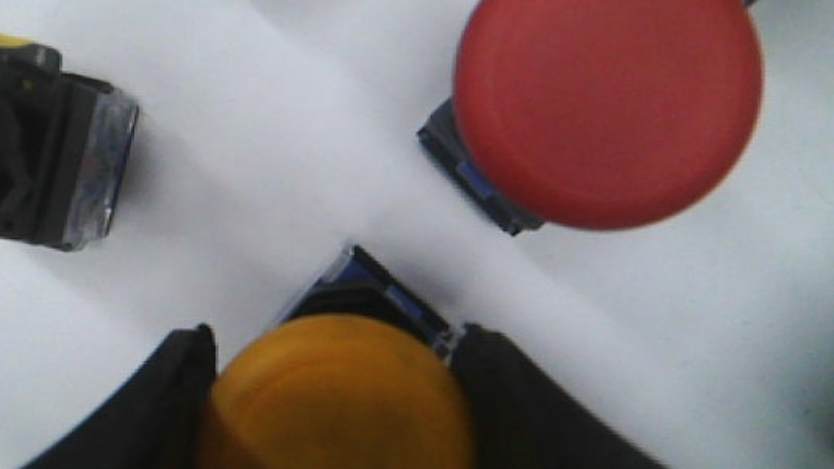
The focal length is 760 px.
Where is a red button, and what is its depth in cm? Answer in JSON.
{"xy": [608, 78], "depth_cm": 9.7}
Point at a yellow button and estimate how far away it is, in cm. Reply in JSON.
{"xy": [338, 458], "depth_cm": 10.1}
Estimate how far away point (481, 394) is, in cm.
11.0
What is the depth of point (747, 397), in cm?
16.8
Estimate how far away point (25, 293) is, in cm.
18.2
